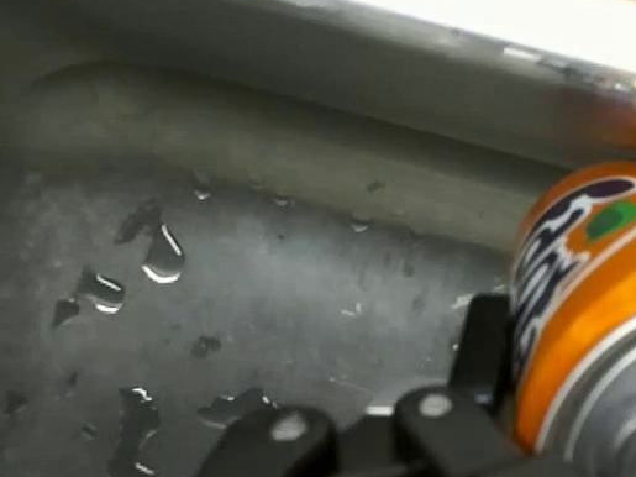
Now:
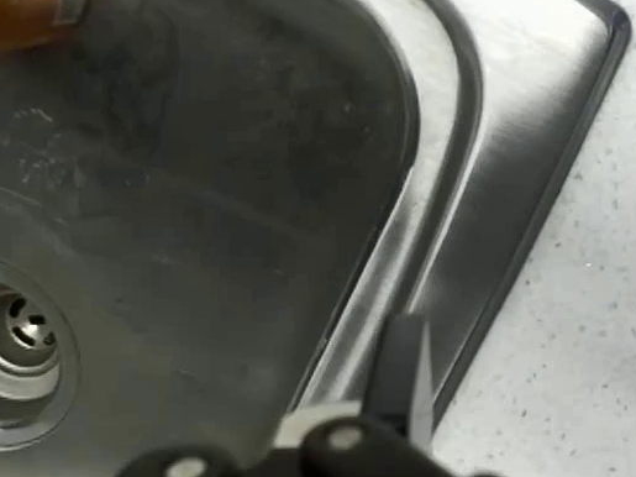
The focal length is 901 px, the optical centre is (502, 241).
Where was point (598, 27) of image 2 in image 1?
out of view
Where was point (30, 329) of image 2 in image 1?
out of view
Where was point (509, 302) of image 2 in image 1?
out of view
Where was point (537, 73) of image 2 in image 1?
out of view
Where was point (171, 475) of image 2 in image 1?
on the gripper
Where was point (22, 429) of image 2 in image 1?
out of view
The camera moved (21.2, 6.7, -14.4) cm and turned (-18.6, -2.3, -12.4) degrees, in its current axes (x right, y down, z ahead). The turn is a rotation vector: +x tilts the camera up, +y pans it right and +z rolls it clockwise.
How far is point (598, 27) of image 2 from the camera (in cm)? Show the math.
Match in image 1: out of view, so can't triangulate
Depth by eye ≈ 28.9 cm
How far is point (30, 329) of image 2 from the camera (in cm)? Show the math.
Match in image 1: out of view, so can't triangulate
Depth by eye ≈ 52.7 cm
